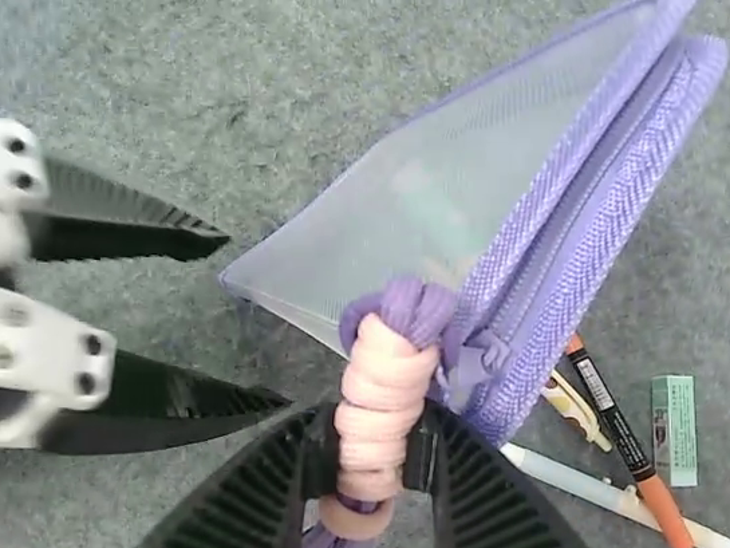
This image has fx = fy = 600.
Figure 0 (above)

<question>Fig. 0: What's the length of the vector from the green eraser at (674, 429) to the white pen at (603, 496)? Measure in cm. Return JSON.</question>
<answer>{"value_cm": 5.3}</answer>
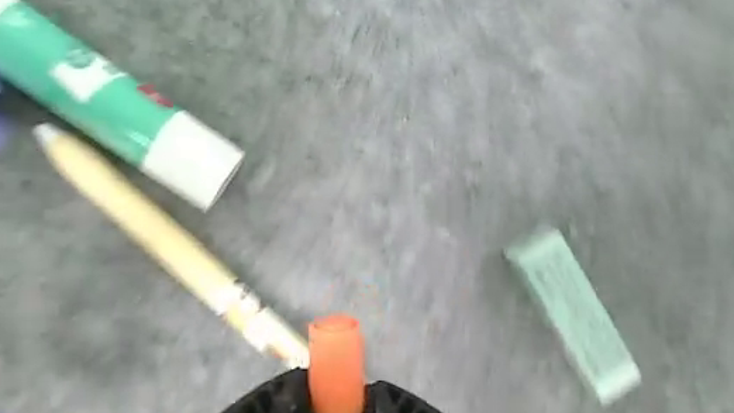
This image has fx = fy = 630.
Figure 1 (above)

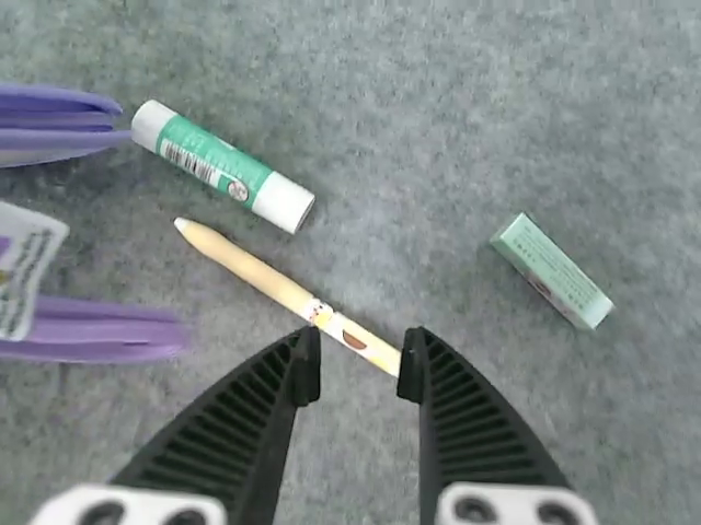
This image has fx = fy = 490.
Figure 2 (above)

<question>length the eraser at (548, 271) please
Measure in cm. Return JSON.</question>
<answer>{"value_cm": 6.3}</answer>
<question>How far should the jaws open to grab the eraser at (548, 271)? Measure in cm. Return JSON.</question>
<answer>{"value_cm": 2.2}</answer>
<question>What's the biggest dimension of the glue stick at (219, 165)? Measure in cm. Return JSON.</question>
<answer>{"value_cm": 8.7}</answer>
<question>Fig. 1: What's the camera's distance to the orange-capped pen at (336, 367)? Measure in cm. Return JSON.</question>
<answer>{"value_cm": 12.1}</answer>
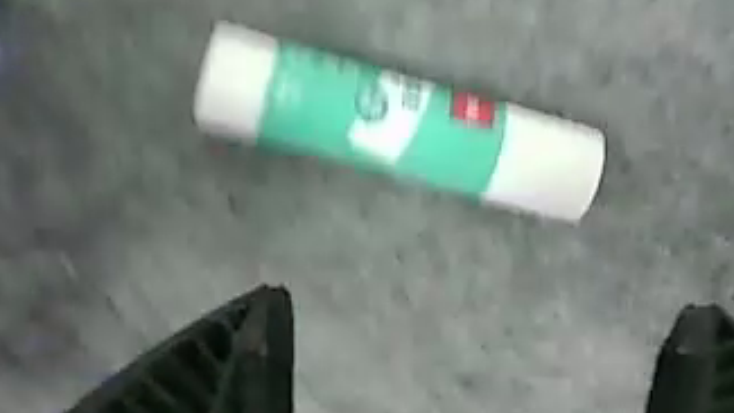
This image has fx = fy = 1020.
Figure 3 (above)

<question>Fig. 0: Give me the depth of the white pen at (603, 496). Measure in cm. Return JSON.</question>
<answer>{"value_cm": 32.1}</answer>
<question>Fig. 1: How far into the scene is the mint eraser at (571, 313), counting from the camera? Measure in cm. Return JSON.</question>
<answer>{"value_cm": 21.6}</answer>
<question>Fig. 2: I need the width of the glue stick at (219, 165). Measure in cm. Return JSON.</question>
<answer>{"value_cm": 2.0}</answer>
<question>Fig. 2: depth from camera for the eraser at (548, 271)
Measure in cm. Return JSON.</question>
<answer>{"value_cm": 22.9}</answer>
